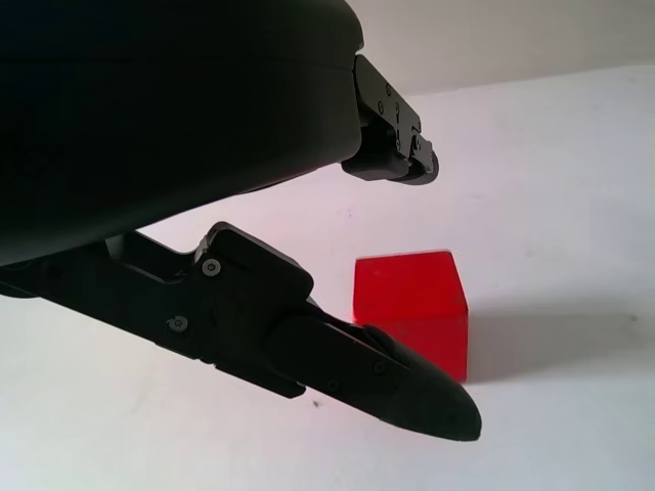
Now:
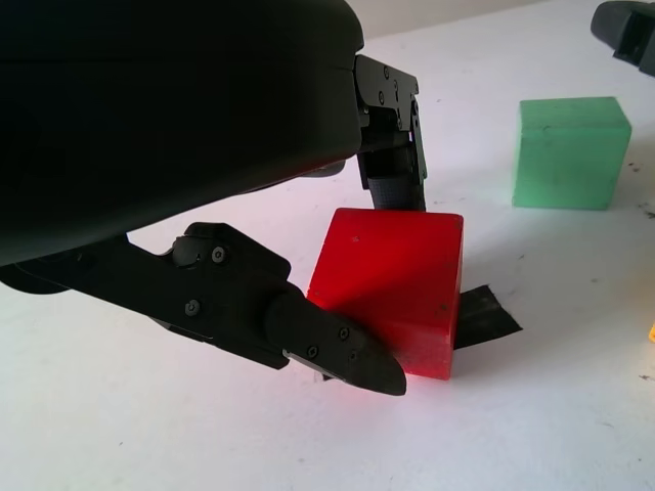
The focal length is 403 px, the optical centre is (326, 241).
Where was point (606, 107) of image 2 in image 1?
out of view
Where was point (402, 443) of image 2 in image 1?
out of view
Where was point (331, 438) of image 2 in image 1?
out of view
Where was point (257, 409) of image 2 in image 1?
[616, 394]
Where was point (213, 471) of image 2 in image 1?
[589, 435]
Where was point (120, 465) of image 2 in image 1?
[495, 413]
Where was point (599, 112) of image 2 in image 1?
out of view
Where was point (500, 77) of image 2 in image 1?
out of view
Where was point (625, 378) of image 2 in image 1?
out of view
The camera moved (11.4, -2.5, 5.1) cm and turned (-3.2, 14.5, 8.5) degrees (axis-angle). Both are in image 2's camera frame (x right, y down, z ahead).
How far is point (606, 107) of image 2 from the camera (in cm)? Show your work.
Match in image 1: out of view, so can't triangulate
Estimated depth: about 19.4 cm
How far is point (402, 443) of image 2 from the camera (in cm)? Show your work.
Match in image 1: out of view, so can't triangulate
Estimated depth: about 13.7 cm
